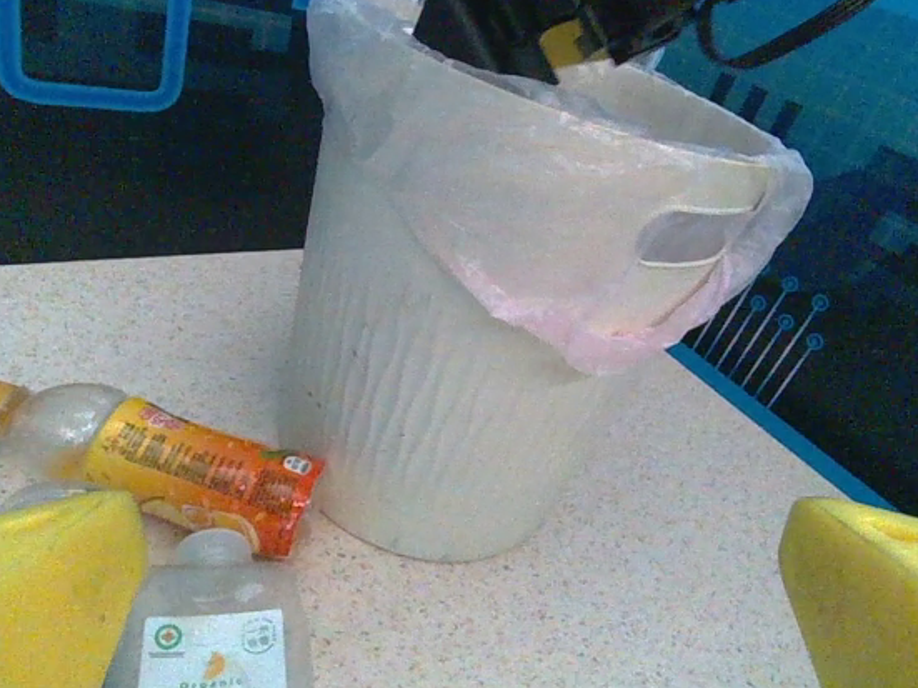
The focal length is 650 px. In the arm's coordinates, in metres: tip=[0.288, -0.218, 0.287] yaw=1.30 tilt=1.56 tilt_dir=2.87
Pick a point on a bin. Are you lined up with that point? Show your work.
Bin: pixel (452, 393)
Where the gripper would land if it went straight down: below the picture
Offset right in the picture ≈ 0.035 m
Offset up in the picture ≈ 0.208 m
Picture right, in the arm's axes = (cos(yaw), sin(yaw)) = (cos(1.30), sin(1.30)) = (0.267, 0.964)
Picture up, in the arm's axes = (-sin(yaw), cos(yaw)) = (-0.964, 0.267)
Move = offset right × picture right + offset up × picture up = 0.035 × (0.267, 0.964) + 0.208 × (-0.964, 0.267) = (-0.191, 0.089) m
Goal = tip + move = (0.288, -0.218) + (-0.191, 0.089) = (0.097, -0.129) m
Distance to move = √((-0.191)² + 0.089²) = 0.211 m
Lined up (within 0.02 m)? 0.211 ≥ 0.02, so no
